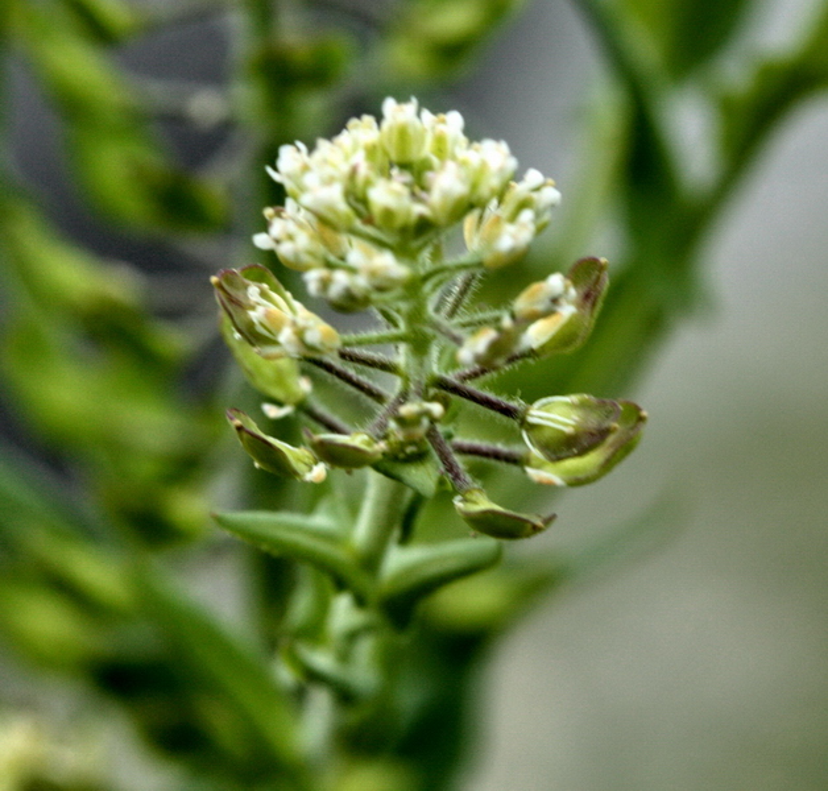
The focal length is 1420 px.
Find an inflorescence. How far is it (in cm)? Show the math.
Position in the image: (418, 309)
Edge pixels: (299, 146), (549, 518)
Size in pixels = √((549 − 299)² + (518 − 146)²) = 448 px
Actual size ≈ 1.5 cm
Distance from the camera = focal length × actual size / size in pixels = 1420 × 1.5 / 448 = 4.8 cm
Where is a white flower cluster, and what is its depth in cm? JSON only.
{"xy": [397, 201], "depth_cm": 4.5}
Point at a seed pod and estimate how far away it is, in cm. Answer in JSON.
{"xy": [591, 456], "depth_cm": 4.7}
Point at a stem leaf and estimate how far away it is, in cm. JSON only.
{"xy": [301, 543], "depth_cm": 5.0}
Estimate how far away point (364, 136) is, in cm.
4.8
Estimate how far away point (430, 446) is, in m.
0.05
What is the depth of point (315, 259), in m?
0.05
